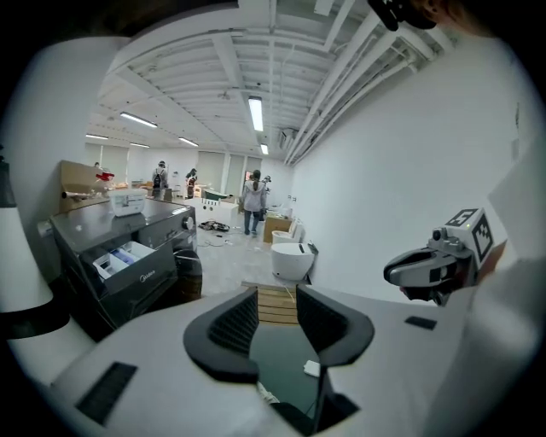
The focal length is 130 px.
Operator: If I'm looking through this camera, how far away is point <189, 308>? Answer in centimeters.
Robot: Around 6.4 centimeters.
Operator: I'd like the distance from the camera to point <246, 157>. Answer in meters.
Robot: Around 4.433 meters.
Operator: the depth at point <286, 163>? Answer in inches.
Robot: Around 174.4 inches.
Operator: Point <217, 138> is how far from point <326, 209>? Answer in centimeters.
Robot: Around 466.2 centimeters.
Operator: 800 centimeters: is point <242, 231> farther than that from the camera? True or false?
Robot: False.
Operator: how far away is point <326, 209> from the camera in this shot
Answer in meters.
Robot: Around 1.820 meters.
